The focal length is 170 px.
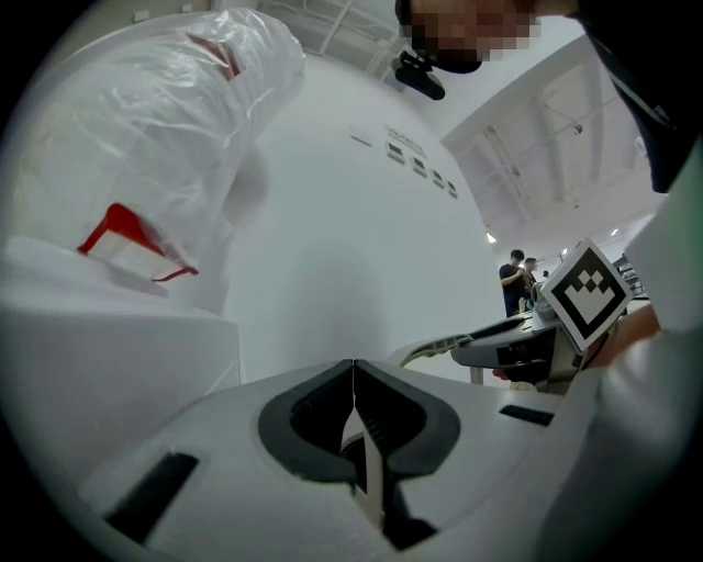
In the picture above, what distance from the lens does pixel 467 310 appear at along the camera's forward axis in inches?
20.12

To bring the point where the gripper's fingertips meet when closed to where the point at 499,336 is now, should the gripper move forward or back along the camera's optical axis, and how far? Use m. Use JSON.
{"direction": "forward", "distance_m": 0.021}

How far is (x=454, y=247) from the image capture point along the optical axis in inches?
22.47

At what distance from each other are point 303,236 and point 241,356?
22.5cm

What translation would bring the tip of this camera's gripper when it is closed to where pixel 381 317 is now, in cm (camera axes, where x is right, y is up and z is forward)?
(5.2, -2.7, 22.2)

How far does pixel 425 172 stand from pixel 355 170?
0.424 meters

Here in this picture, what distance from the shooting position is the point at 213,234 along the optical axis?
21.8 centimetres

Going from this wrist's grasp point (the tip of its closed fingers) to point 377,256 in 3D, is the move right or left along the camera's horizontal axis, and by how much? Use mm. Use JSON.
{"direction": "right", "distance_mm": 48}

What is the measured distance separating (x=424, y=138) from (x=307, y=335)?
50.66 inches

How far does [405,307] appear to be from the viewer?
0.370 metres

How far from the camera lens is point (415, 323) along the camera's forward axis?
0.374m

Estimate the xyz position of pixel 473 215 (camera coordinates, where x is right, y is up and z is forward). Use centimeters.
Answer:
(72.6, 37.8, 82.6)

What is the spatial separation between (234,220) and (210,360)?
0.730 ft

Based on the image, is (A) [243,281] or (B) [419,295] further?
(B) [419,295]

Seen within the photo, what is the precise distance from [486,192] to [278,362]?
4.988 meters

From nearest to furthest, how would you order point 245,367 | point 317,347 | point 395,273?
point 245,367 < point 317,347 < point 395,273

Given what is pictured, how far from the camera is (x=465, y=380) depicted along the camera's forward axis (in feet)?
1.374

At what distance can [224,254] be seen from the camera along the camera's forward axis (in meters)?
0.223

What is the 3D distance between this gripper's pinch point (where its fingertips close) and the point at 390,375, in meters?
0.031

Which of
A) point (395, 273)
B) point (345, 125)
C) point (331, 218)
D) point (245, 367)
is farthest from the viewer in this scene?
point (345, 125)

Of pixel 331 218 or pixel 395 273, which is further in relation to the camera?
pixel 395 273

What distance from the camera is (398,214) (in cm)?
44.8

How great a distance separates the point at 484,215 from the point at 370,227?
5.528 meters

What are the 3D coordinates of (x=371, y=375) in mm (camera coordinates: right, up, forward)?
(11, -54, 84)

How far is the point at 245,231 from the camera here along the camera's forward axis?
9.71 inches

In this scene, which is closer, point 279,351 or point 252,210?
point 279,351

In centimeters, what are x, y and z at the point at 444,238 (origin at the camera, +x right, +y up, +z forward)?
(33.2, 14.5, 54.6)
